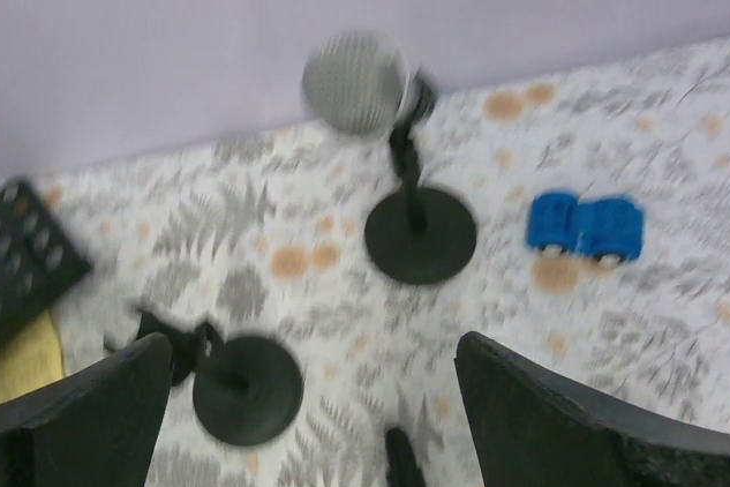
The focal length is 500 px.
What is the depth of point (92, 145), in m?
0.623
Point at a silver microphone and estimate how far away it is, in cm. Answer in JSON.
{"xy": [356, 69], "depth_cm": 21.6}
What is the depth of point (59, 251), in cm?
56.2
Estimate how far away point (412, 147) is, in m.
0.358
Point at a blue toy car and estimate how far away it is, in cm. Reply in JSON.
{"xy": [594, 230], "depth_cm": 43.6}
